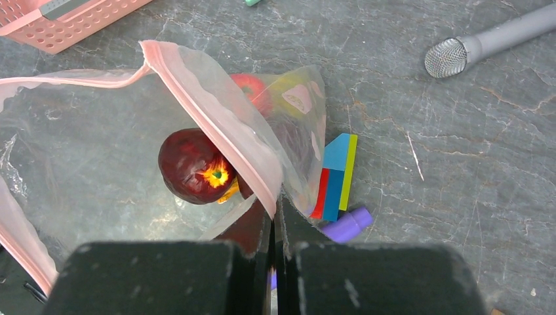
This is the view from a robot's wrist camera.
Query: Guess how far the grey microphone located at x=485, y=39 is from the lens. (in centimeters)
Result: 35.0 centimeters
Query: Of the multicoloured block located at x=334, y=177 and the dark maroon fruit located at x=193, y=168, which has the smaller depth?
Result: The dark maroon fruit
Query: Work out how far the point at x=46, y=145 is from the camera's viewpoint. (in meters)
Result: 0.407 meters
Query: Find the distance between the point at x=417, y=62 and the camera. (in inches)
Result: 15.3 inches
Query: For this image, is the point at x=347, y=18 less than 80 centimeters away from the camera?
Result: Yes
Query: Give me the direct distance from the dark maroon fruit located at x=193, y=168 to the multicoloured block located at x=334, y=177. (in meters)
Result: 0.180 meters
